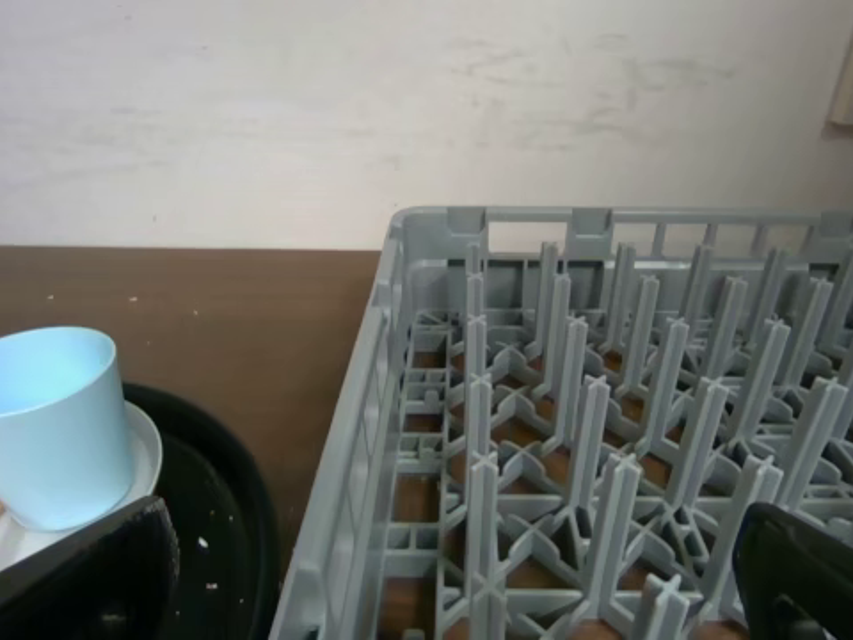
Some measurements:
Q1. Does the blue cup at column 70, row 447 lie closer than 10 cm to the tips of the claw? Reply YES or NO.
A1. NO

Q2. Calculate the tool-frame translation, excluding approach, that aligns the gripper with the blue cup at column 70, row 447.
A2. 17.5 cm to the left / 9.3 cm down

